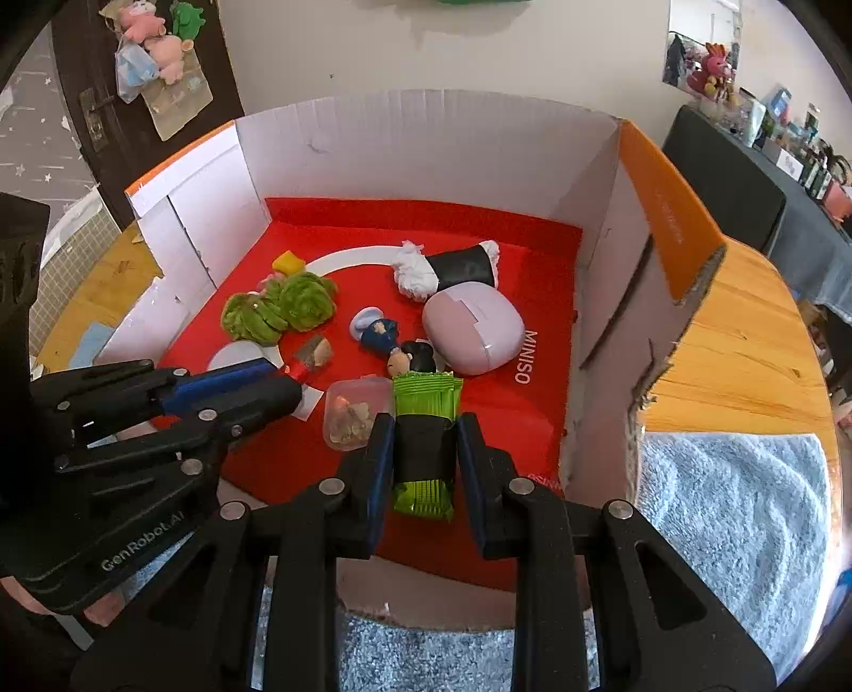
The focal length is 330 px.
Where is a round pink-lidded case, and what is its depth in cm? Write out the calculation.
Location: (472, 323)
Endpoints: (436, 349), (510, 303)
Span in the image = sqrt((510 - 436)^2 + (349 - 303)^2) = 87 px
Real span ≈ 4.3 cm
Depth = focal length * real span / span in the image = 330 * 4.3 / 87 = 16.3 cm
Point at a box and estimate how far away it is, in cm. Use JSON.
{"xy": [560, 162], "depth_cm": 15.7}
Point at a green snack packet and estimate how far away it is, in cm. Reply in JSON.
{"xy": [421, 395], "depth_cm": 12.5}
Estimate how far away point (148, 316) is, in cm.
16.8
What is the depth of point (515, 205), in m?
0.191
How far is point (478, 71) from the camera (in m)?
0.832
